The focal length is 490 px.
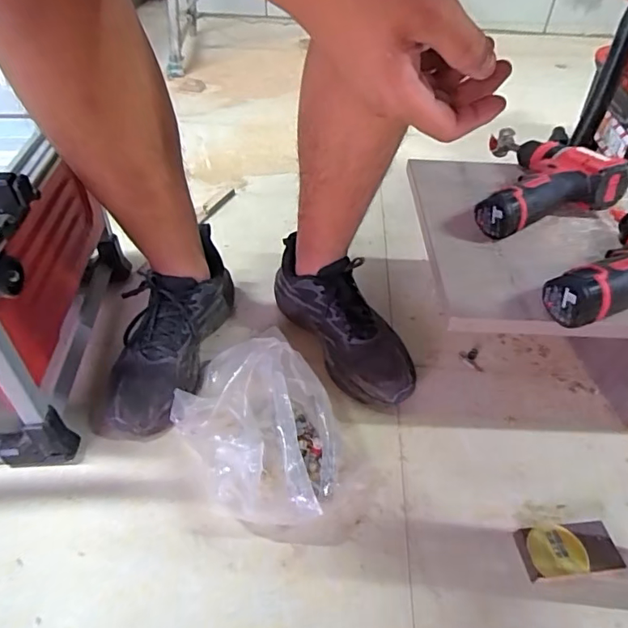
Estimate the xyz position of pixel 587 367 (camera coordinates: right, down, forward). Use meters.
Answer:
(0.389, 0.076, 0.691)

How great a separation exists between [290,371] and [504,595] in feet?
1.015

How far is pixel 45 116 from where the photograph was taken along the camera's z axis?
1.319 ft

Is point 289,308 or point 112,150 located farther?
point 289,308

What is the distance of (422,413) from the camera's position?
63.7 cm

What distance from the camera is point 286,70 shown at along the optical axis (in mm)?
1631

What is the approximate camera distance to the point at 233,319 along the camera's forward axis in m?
0.748

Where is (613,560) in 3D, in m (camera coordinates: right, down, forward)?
(0.301, 0.248, 0.490)

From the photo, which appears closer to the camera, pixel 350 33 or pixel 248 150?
pixel 350 33

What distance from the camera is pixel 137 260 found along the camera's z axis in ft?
2.682

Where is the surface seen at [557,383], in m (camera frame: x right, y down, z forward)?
(0.339, 0.096, 0.677)

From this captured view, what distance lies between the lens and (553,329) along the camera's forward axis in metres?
0.444

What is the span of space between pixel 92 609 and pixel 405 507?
0.327 m

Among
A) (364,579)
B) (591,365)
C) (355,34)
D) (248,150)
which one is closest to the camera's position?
(355,34)

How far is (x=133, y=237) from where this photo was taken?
555mm

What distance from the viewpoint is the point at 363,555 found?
502mm

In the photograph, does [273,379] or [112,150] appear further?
[273,379]

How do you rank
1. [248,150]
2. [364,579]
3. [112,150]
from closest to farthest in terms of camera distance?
[112,150] → [364,579] → [248,150]

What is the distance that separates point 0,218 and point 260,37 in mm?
1708

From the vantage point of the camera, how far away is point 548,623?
0.460 m

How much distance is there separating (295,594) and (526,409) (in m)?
0.375

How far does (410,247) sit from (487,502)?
1.656ft

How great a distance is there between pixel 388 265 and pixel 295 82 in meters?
1.042
